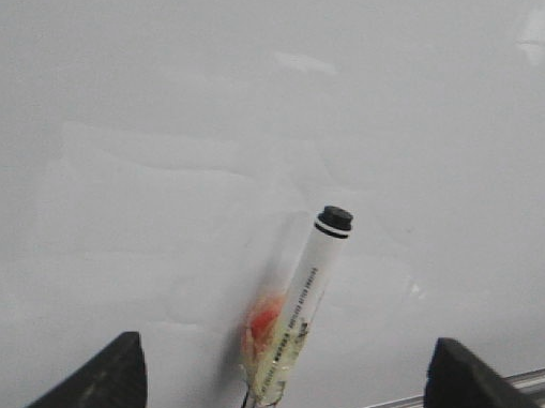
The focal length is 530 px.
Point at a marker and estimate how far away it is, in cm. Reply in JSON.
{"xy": [331, 229], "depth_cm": 20.6}
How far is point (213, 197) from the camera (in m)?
0.201
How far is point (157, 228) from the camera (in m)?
0.196
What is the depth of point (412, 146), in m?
0.236
